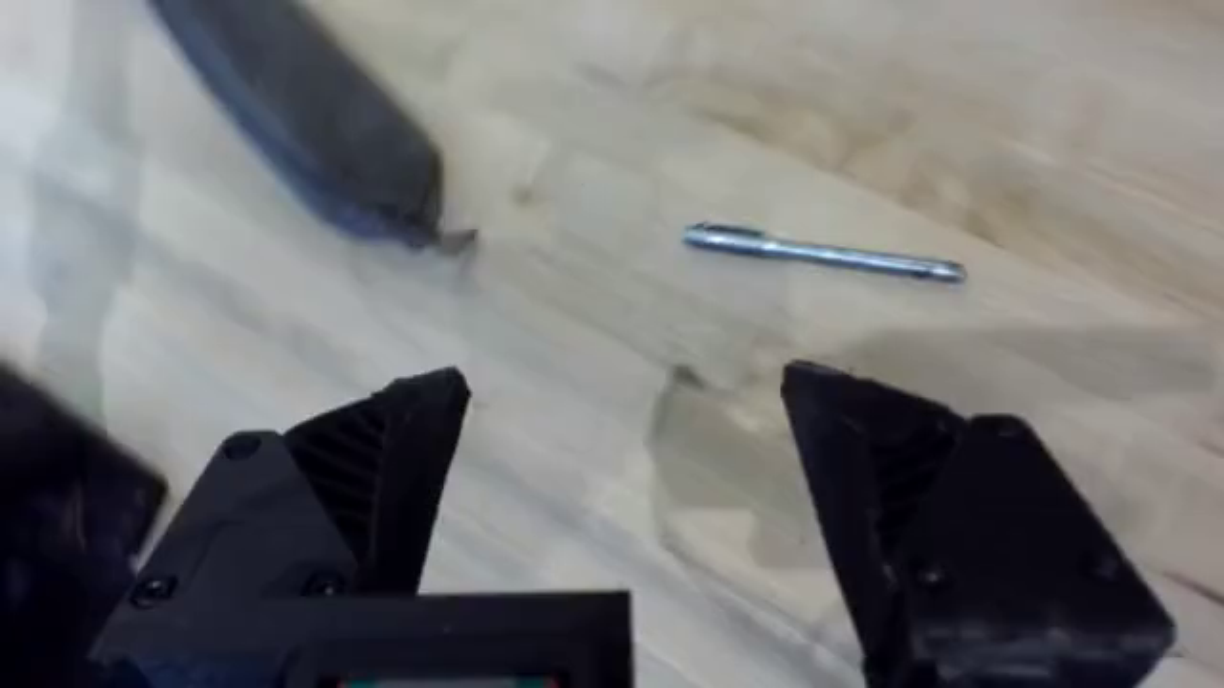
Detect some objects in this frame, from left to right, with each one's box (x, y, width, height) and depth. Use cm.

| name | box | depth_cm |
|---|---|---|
| black plastic object | [0, 367, 164, 321] | 49.5 |
| black plastic object | [149, 0, 295, 247] | 37.8 |
| silver metal pin | [683, 222, 285, 61] | 37.6 |

